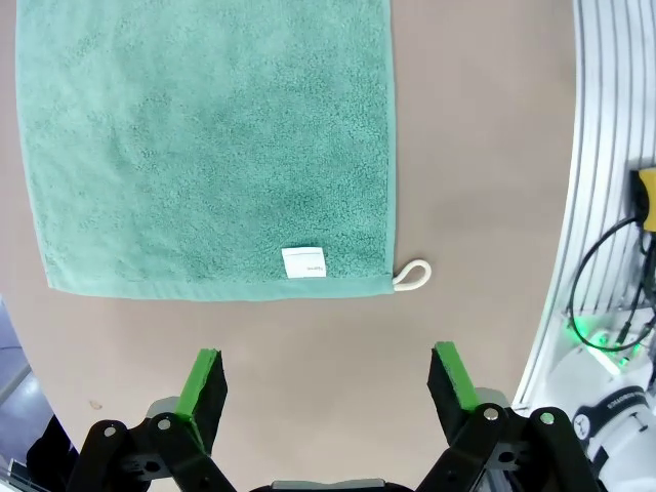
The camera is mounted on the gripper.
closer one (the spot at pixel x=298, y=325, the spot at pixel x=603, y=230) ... The spot at pixel x=298, y=325.
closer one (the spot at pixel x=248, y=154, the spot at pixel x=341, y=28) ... The spot at pixel x=341, y=28.
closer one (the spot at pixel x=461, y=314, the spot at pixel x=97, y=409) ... The spot at pixel x=461, y=314.
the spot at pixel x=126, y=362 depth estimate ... 13.6 inches.
